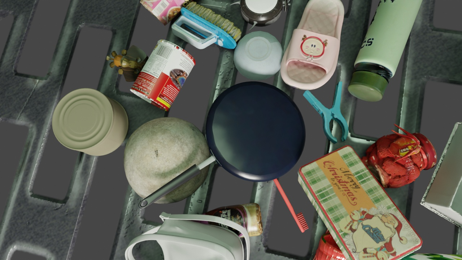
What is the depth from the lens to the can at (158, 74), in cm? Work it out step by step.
Opposite edges: (179, 46), (147, 102)
Real size across the line of sight ≈ 12.9 cm
Size in pixels = √((179 − 147)² + (102 − 46)²) = 64 px
Focal length ≈ 330 px
Depth = focal length × real size ÷ size in pixels = 330 × 12.9 ÷ 64 = 66.5 cm
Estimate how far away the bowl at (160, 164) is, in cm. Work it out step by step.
Opposite edges: (123, 156), (209, 156)
Real size across the line of sight ≈ 16.7 cm
Size in pixels = 209 − 123 = 86 px
Depth = focal length × real size ÷ size in pixels = 330 × 16.7 ÷ 86 = 64.1 cm
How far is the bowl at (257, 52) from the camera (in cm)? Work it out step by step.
Opposite edges: (258, 30), (258, 80)
Real size across the line of sight ≈ 10.2 cm
Size in pixels = 80 − 30 = 50 px
Depth = focal length × real size ÷ size in pixels = 330 × 10.2 ÷ 50 = 67.3 cm
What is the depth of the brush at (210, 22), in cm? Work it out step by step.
Opposite edges: (180, 15), (235, 46)
Real size across the line of sight ≈ 13.3 cm
Size in pixels = √((235 − 180)² + (46 − 15)²) = 63 px
Depth = focal length × real size ÷ size in pixels = 330 × 13.3 ÷ 63 = 69.7 cm
